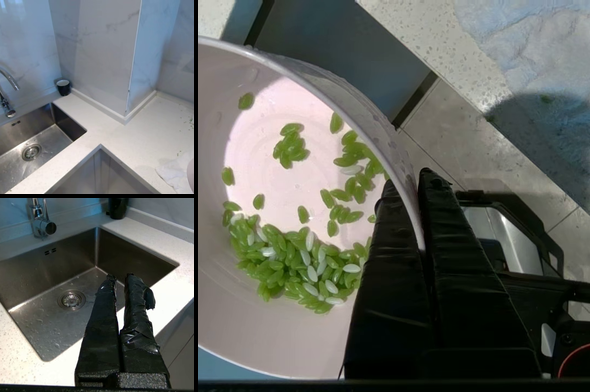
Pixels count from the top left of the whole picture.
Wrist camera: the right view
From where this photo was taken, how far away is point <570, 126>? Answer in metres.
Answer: Approximately 0.283 metres
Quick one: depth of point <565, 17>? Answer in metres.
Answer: Approximately 0.271 metres
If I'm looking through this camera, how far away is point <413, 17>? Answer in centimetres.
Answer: Approximately 34.0 centimetres
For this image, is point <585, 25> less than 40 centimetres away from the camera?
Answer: Yep
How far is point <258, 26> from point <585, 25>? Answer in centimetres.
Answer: Approximately 40.5 centimetres
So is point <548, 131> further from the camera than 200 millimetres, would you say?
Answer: Yep
